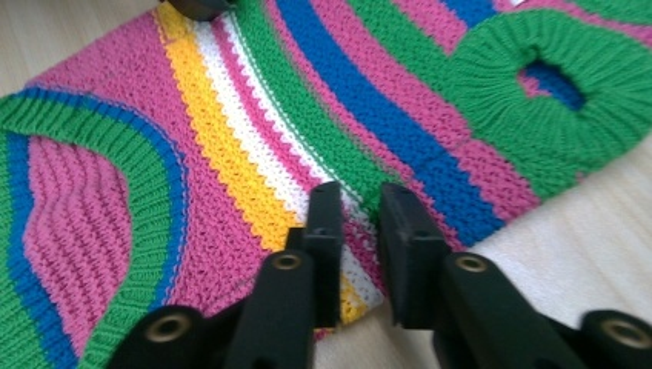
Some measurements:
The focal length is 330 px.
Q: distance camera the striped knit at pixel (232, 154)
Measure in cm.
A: 10.8 cm
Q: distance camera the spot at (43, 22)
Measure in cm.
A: 17.5 cm
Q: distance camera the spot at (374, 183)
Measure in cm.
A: 9.7 cm
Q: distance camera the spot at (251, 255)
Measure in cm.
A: 9.3 cm
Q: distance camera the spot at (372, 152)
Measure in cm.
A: 10.0 cm
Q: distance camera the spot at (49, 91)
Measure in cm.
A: 14.6 cm
